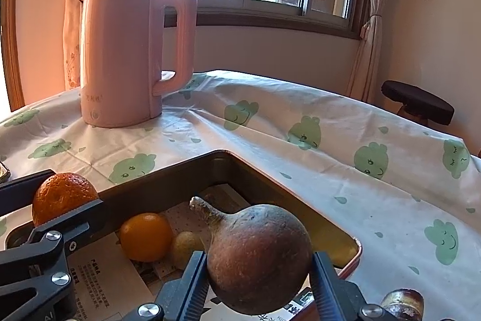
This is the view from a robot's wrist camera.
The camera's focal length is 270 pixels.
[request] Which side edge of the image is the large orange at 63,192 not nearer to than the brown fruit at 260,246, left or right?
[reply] right
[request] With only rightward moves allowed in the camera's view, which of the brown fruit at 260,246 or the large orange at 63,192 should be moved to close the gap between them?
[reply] the large orange
